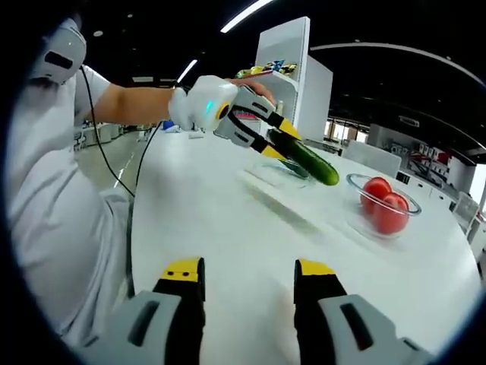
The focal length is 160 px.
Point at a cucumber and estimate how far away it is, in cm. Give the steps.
Position in the image: (291, 147)
Edge pixels: (297, 164), (308, 149)
Span in the image = sqrt((308 - 297)^2 + (164 - 149)^2) = 19 px
True span ≈ 2.8 cm
Distance = focal length * true span / span in the image = 160 * 2.8 / 19 = 23.6 cm
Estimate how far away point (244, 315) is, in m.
0.089
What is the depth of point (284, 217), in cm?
23.0
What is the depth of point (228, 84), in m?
0.172
